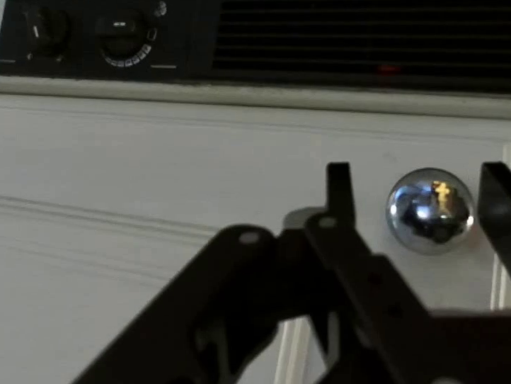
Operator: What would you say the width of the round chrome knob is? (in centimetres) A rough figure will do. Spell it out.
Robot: three centimetres
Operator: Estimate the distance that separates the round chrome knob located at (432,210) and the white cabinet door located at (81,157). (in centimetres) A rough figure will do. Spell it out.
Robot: eighteen centimetres
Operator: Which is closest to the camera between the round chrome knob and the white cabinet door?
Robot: the round chrome knob
